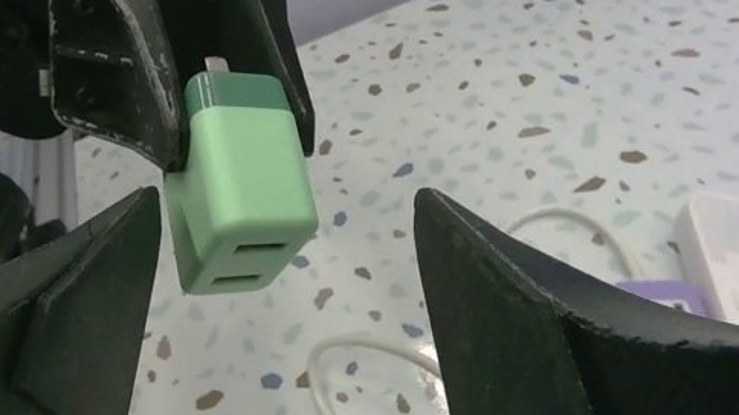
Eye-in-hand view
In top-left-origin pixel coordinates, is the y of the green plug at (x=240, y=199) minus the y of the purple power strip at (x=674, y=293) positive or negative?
Negative
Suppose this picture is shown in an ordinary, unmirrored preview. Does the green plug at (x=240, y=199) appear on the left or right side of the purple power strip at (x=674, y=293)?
Left
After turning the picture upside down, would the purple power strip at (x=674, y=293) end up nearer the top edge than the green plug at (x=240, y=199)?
Yes
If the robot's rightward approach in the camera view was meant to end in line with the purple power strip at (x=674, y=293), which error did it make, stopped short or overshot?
Stopped short
